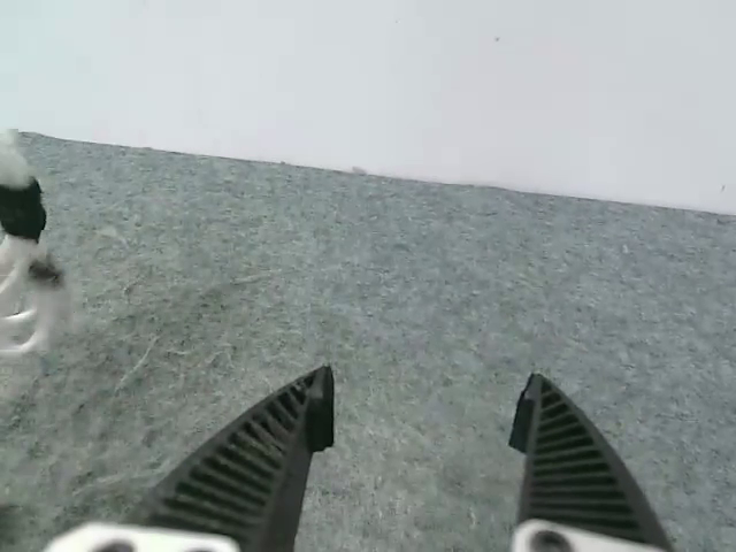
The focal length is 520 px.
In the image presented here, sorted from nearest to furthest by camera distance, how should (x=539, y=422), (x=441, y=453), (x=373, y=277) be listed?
(x=539, y=422) < (x=441, y=453) < (x=373, y=277)

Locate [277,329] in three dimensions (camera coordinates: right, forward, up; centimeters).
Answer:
(-7.0, 36.1, -3.7)

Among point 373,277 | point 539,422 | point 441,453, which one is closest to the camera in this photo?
point 539,422

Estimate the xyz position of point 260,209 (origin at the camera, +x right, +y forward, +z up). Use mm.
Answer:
(-104, 460, 59)

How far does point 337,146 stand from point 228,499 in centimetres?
43.6

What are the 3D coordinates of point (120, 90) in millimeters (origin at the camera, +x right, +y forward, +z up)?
(-237, 478, 171)

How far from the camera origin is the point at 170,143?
0.515m

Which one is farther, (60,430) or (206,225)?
(206,225)

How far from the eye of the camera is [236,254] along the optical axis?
41.9 centimetres

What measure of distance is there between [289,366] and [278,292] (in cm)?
6.9

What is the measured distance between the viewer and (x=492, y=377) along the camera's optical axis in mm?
333

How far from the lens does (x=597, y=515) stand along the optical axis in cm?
7.5

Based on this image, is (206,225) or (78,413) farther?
(206,225)

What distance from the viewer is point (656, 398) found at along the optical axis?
33.0 centimetres

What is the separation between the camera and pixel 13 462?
0.932ft

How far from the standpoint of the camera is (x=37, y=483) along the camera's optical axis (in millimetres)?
277

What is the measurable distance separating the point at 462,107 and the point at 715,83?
196 mm

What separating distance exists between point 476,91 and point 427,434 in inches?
11.17

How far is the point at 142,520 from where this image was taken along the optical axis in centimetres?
8.6

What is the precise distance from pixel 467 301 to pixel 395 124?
0.187 metres

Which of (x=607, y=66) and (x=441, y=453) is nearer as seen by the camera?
(x=441, y=453)

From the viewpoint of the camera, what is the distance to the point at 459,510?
274 mm

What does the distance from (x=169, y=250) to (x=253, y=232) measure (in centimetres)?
6.8
